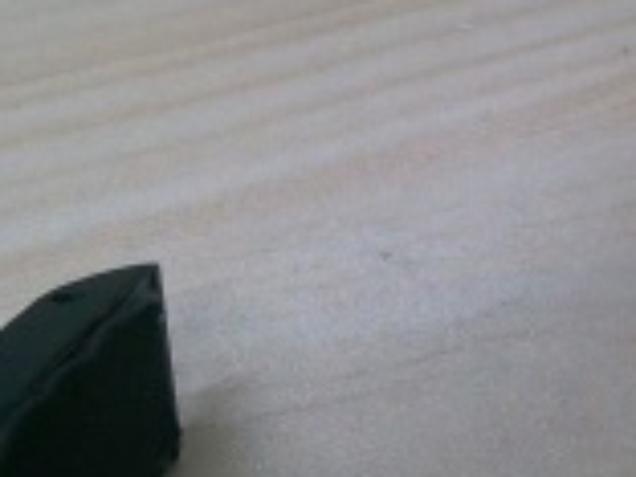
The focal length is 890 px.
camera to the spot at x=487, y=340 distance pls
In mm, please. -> 107 mm
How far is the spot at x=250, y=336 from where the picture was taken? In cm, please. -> 11.2 cm
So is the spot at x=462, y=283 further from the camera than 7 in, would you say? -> no
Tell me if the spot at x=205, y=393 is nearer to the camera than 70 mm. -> no
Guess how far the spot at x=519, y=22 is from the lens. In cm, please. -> 13.2 cm
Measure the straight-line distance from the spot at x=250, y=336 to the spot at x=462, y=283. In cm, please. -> 2.7 cm
